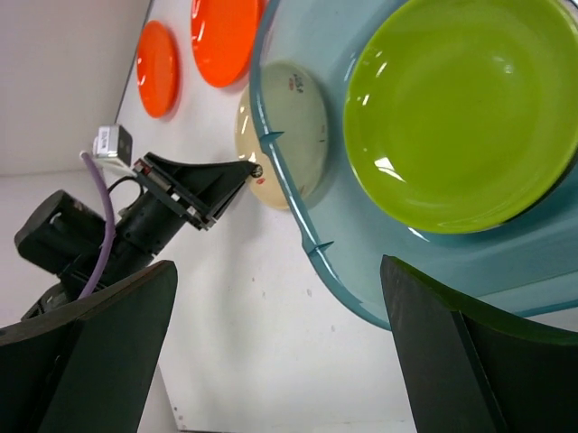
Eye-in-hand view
**Question:** I'd like the distance from the camera to point (215, 389).
**Answer:** Around 24.6 inches.

**Question:** Tell me the distance from the viewpoint to point (13, 185).
**Answer:** 35.2 inches from the camera.

**Question:** I'm checking: point (299, 49) further than 17 inches from the camera? (Y/N)
**Answer:** N

**Question:** Tell me the distance between the camera and point (480, 257).
**Answer:** 9.9 inches.

